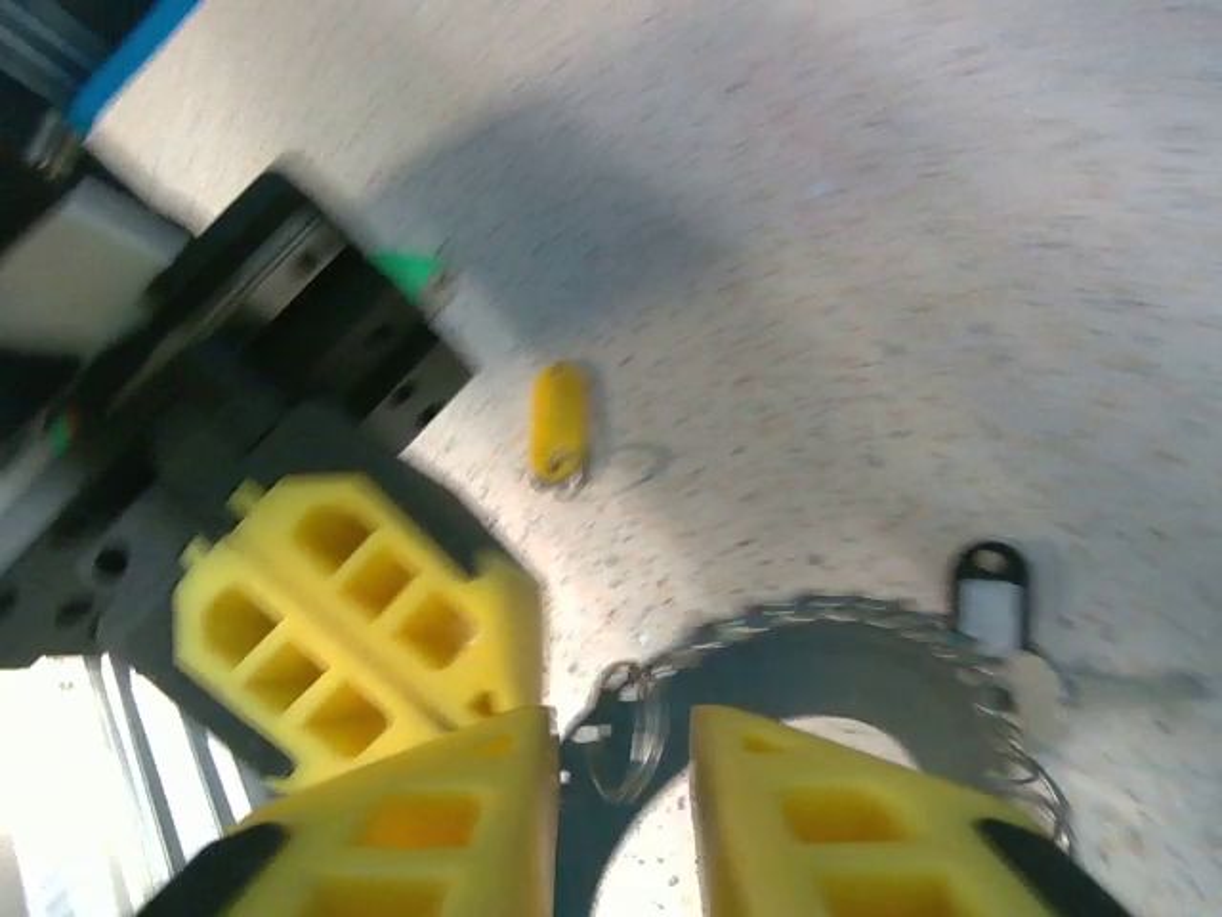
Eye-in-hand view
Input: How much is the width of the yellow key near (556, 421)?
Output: 0.024 m
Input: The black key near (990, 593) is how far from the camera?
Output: 0.215 m
